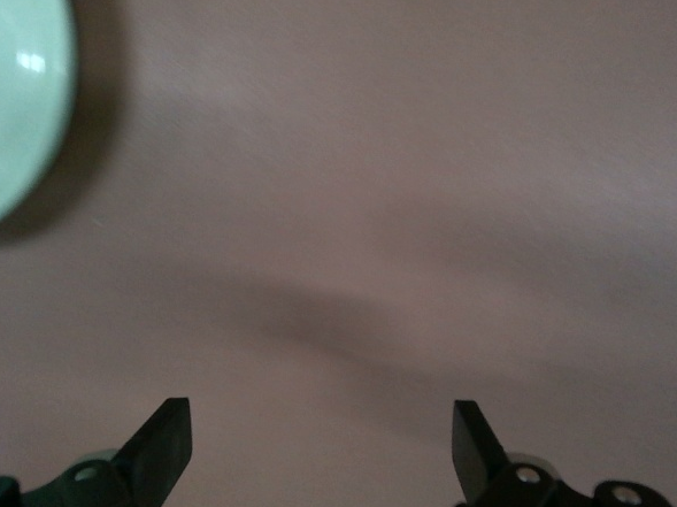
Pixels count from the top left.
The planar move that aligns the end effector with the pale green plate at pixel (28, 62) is 139 mm to the left and 148 mm up.
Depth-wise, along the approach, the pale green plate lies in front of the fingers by 54 mm.
